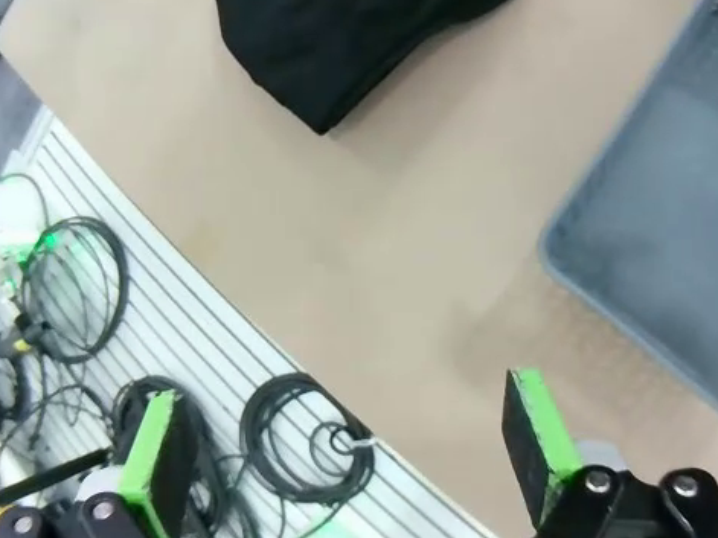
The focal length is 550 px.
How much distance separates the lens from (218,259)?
55.9 cm

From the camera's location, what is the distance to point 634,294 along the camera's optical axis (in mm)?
418

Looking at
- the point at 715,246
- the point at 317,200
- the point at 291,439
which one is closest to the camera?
the point at 715,246

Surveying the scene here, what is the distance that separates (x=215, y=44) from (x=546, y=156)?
370 millimetres

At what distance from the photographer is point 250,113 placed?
546mm

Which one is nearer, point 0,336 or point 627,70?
point 627,70

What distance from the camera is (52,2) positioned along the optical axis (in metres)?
0.675

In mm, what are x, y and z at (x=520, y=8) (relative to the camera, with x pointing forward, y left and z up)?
(451, -146, 236)

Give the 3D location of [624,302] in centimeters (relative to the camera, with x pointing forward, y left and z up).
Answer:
(42.1, -21.8, -2.9)

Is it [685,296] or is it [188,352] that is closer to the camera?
[685,296]

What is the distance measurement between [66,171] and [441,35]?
677mm

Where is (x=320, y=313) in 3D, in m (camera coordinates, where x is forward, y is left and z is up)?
(0.519, 0.036, -0.041)

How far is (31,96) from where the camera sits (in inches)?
76.03

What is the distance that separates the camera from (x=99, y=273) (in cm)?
80.3

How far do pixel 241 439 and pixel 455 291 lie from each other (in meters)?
0.393

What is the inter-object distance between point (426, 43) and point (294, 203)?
196 millimetres

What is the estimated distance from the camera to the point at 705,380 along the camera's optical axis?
395 millimetres

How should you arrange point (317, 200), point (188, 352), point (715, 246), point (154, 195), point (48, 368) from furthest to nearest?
point (48, 368)
point (188, 352)
point (154, 195)
point (317, 200)
point (715, 246)

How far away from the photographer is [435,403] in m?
0.481

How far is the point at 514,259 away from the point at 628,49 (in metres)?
0.214

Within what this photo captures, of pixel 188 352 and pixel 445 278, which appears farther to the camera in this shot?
pixel 188 352

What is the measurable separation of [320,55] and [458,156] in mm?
148

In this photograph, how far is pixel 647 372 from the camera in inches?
16.43
